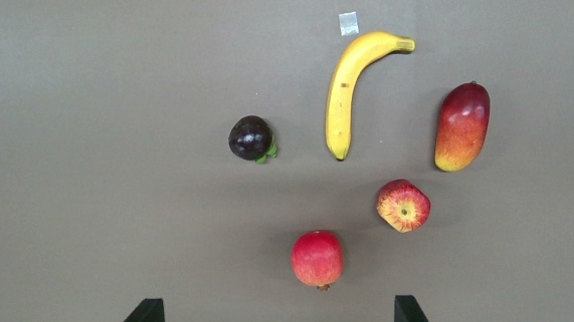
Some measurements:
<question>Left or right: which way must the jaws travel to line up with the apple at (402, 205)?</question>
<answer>right</answer>
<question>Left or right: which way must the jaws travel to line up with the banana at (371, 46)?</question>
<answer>right</answer>
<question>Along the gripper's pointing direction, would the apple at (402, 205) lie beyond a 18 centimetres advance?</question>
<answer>yes</answer>
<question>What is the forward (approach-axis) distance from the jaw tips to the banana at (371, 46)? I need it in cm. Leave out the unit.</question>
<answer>36.4</answer>
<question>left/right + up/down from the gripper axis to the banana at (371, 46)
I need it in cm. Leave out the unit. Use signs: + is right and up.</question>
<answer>9.5, 17.9</answer>
